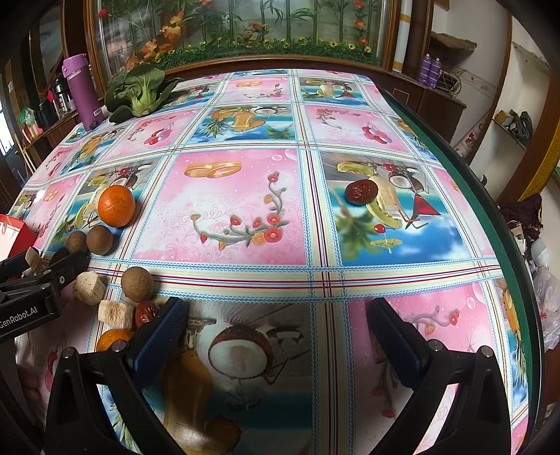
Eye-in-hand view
The spot at pixel <208, 409> lies at roughly 8 cm from the camera.
Along the camera's viewing axis, the spot at pixel <416, 287> is 11 cm out.
The spot at pixel <328, 289> is at a depth of 12 cm.
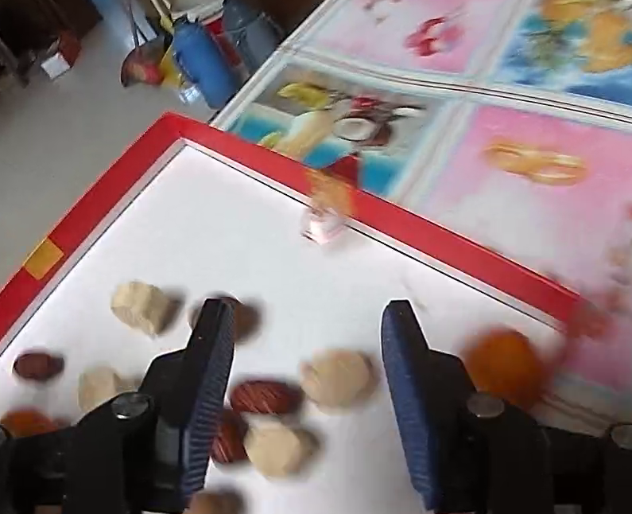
The spot at pixel <428, 287> lies at roughly 20 cm from the camera.
Along the camera's viewing axis, the spot at pixel <509, 24> is 28 cm out.
The spot at pixel <566, 5> is at a depth of 27 cm.
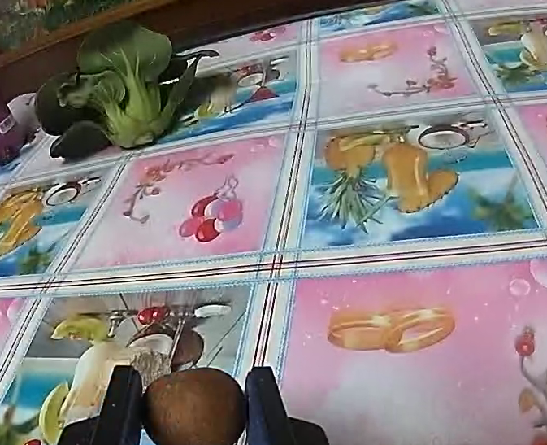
The spot at pixel <17, 196> lies at roughly 40 cm from the camera.
Along the camera's viewing axis, the spot at pixel <518, 34> is 37 cm out.
The spot at pixel <544, 62> is at a depth of 34 cm.
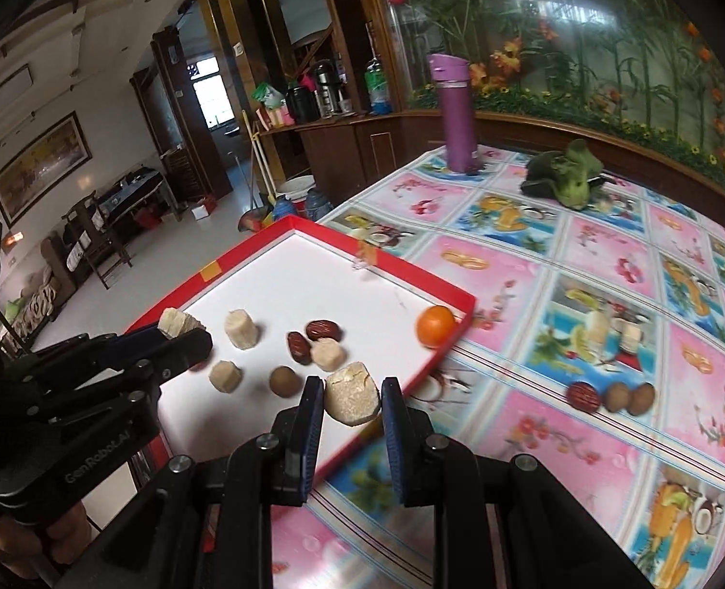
The spot at pixel <202, 215> lies at roughly 282 cm from the camera.
Along the camera's viewing axis, the spot at pixel <452, 174> is 47 cm out.
The spot at pixel <130, 137> is at a depth of 299 cm.
